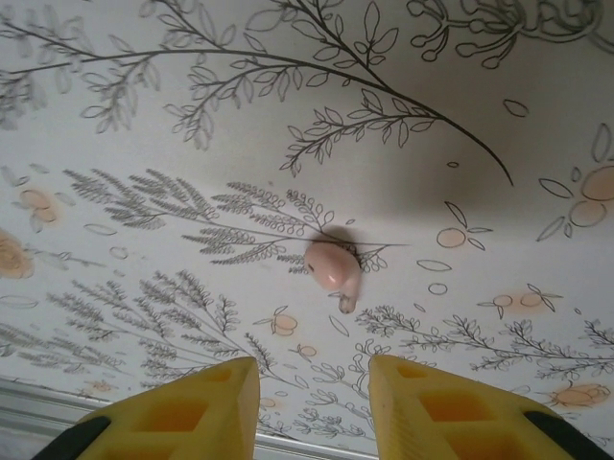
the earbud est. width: 14 mm
